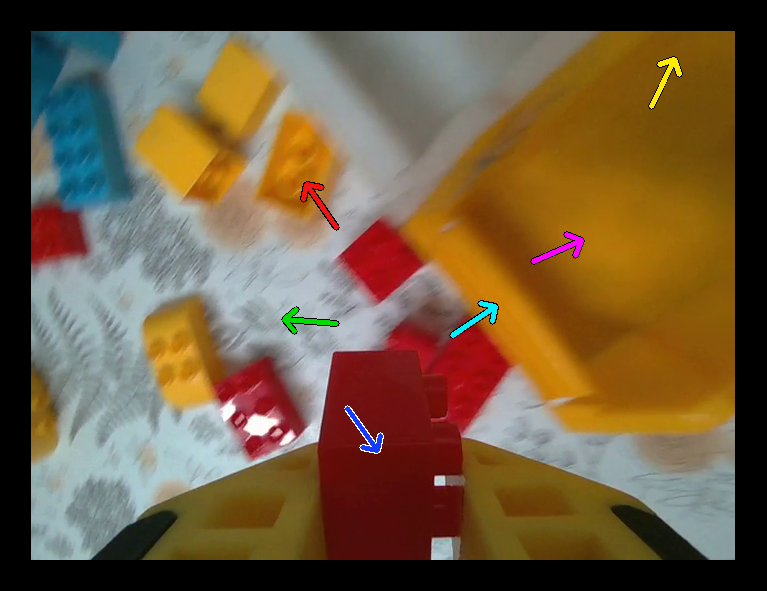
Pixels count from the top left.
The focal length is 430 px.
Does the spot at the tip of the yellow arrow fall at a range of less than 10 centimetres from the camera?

no

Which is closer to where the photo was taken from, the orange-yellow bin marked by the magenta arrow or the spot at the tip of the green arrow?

the orange-yellow bin marked by the magenta arrow

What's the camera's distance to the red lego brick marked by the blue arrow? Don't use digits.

seven centimetres

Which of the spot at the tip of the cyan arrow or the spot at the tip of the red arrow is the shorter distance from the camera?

the spot at the tip of the cyan arrow

